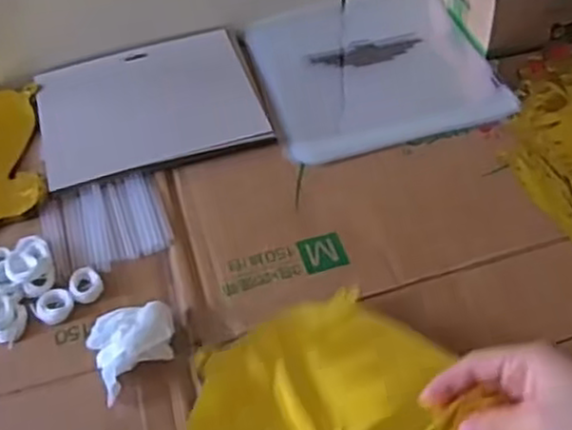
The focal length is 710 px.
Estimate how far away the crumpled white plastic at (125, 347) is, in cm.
47.9
